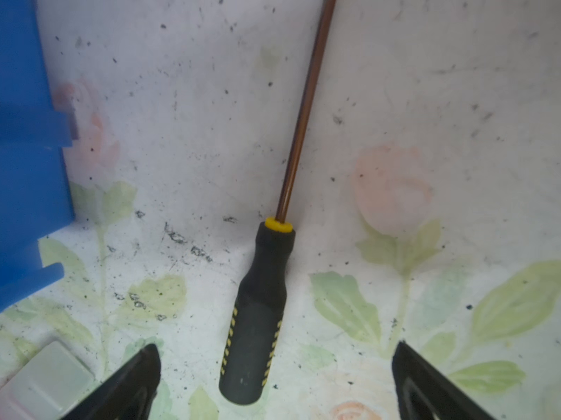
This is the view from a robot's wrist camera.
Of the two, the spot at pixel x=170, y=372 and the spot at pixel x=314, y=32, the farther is the spot at pixel x=170, y=372.
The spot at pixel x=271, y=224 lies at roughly 116 millimetres from the camera.
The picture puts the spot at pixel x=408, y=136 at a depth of 109 millimetres.
